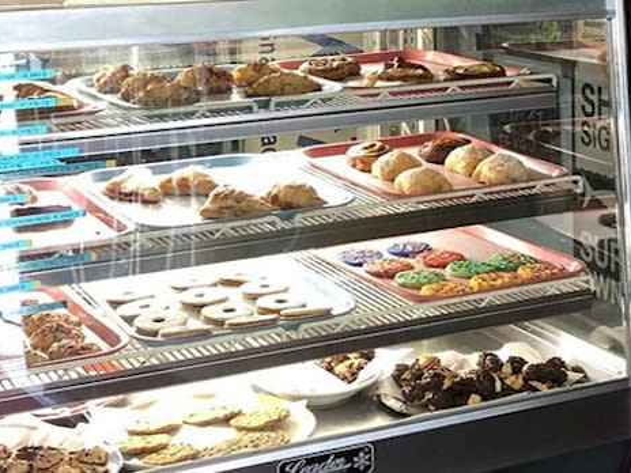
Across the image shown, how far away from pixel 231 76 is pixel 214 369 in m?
0.52

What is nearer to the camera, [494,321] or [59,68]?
[59,68]

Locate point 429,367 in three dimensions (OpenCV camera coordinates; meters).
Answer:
(0.23, 0.27, 2.43)

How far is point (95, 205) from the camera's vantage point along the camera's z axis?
7.05 ft

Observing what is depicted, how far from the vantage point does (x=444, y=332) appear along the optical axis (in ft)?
7.50

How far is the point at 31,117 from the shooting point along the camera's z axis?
1.97 metres

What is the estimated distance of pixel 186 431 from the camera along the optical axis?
7.45ft

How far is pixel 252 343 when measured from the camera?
7.11ft

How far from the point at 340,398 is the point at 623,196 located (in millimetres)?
683

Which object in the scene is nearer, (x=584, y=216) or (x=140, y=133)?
(x=140, y=133)

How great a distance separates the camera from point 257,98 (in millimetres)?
2162

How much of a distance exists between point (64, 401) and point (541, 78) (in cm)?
113

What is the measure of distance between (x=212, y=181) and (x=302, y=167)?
267 mm

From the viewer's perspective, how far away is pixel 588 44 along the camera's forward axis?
91.2 inches

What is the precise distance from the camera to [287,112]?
217 centimetres

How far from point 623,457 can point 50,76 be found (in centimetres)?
135

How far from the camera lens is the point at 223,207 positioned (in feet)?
7.22

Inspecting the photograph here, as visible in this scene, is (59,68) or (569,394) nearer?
(59,68)

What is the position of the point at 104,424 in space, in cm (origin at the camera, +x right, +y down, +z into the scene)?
(-40, 35, 226)

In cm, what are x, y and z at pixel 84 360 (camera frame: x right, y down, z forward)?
(-39, 21, 204)

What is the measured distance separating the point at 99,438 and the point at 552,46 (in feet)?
3.77
